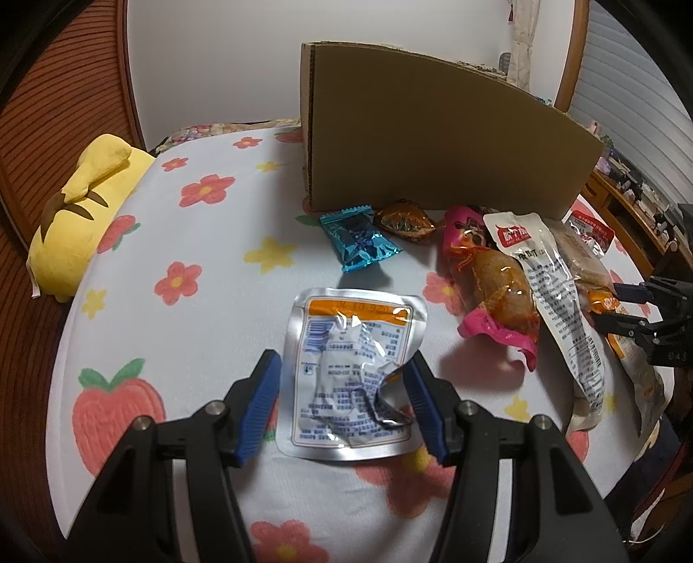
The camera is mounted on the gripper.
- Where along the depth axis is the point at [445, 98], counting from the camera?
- Roughly 12.7 cm
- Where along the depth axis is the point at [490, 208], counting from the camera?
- Roughly 21.5 cm
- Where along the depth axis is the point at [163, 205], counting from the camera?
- Roughly 19.8 cm
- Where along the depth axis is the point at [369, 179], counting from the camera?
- Roughly 17.8 cm
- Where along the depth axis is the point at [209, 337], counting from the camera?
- Roughly 13.0 cm
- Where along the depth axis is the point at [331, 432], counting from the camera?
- Roughly 10.4 cm
